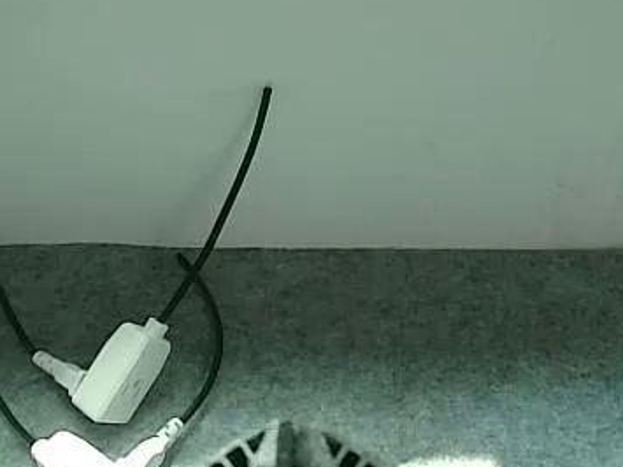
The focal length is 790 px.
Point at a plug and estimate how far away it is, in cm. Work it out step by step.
Pixel: (111, 388)
Endpoints: (101, 349), (125, 423)
Size in the image = √((125 − 101)² + (423 − 349)²) = 78 px
True size ≈ 4.1 cm
Depth = focal length × true size / size in the image = 790 × 4.1 / 78 = 41.5 cm
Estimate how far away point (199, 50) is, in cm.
38.2
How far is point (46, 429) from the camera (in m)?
0.408
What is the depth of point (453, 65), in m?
0.398
